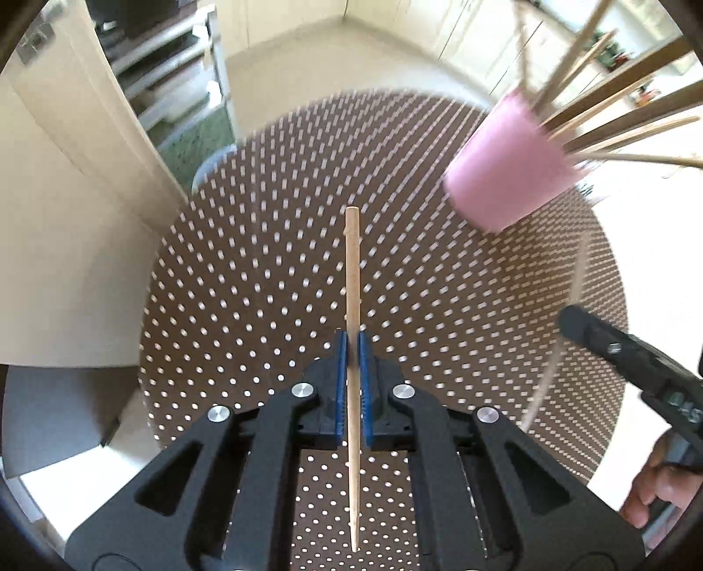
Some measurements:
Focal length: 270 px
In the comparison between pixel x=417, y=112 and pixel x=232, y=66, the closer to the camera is pixel x=417, y=112.
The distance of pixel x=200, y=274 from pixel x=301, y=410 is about 4.5 inches.
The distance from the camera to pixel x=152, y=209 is 8.6 inches.
